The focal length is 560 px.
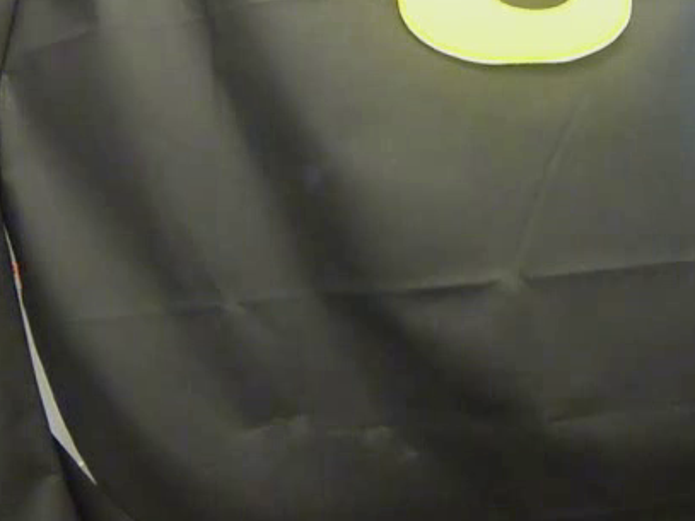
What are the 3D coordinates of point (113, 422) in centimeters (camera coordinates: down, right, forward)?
(21.4, -30.0, 62.6)

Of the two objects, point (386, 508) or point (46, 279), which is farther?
point (386, 508)

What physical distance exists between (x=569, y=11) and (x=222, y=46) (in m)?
0.398

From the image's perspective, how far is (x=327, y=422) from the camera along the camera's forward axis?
645 millimetres

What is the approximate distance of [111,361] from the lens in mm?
612

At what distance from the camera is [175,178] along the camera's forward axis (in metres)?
0.601

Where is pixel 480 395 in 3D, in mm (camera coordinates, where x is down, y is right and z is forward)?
(181, 153, 625)

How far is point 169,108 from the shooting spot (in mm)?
592

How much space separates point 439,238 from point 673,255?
275 mm

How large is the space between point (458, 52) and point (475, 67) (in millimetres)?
28

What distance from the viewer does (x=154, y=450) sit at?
633 mm

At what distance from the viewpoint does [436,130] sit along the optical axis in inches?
23.49

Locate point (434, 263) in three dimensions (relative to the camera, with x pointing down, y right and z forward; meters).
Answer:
(0.004, 0.094, 0.607)

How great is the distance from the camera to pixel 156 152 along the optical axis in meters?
0.595

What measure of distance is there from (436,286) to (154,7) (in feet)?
1.671

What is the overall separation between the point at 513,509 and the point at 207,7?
814 millimetres

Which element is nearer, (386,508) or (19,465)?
(19,465)

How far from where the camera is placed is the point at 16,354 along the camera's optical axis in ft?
1.862

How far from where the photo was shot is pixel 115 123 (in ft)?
1.919

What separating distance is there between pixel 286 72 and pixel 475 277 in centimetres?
33.9
